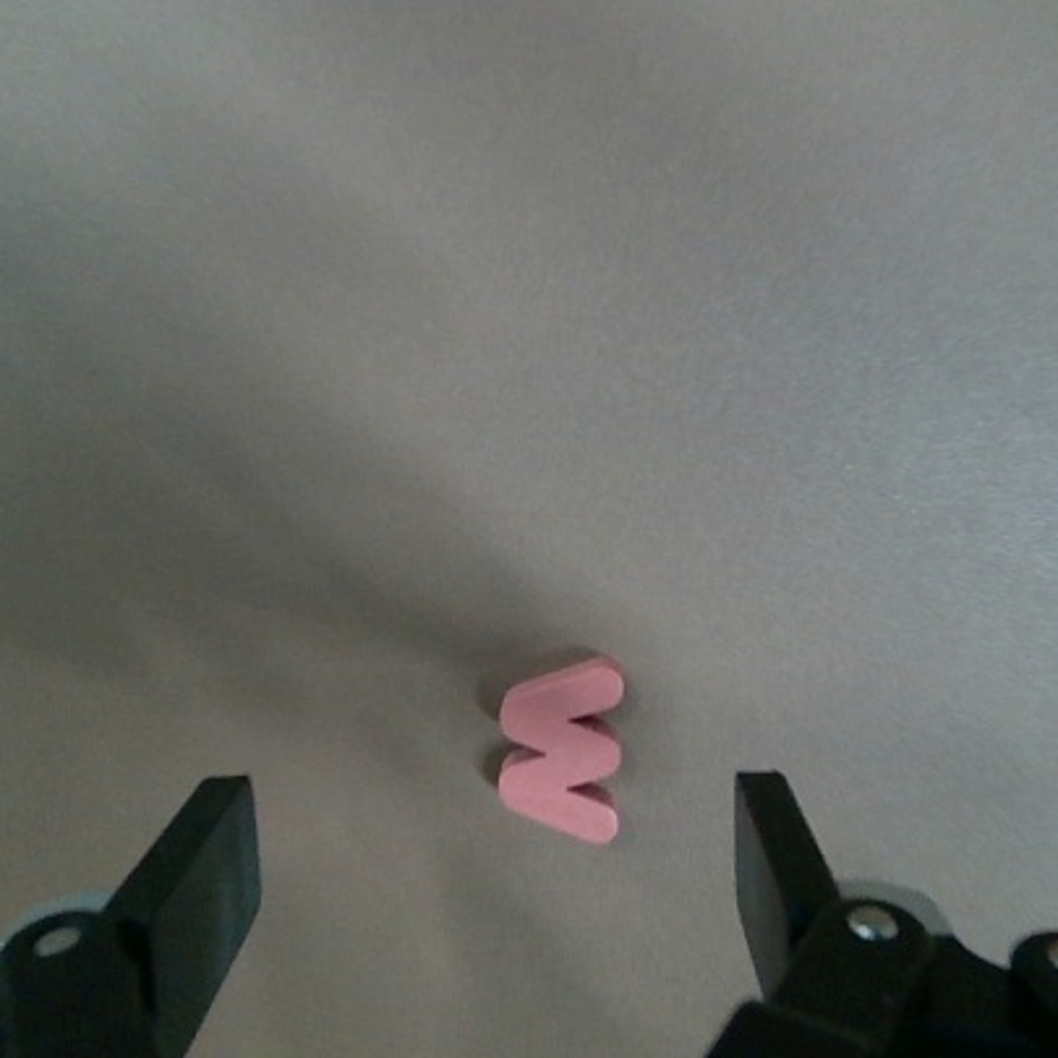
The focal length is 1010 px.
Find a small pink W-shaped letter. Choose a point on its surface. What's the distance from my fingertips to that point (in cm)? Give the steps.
Where the fingertips would meet: at (495, 803), depth: about 16.4 cm
Small pink W-shaped letter: at (547, 782), depth: about 20.2 cm
Forward = object depth - fingertip depth = 20.2 - 16.4 = 3.8 cm
Right of the fingertips: about 0.8 cm
Down from the fingertips: about 1.0 cm
Total distance = sqrt(forward^2 + right^2 + down^2) = sqrt(3.8^2 + 0.8^2 + 1.0^2) = 4.0 cm
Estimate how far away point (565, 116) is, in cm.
20.1
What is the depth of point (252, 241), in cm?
20.4
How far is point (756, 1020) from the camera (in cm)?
8.7
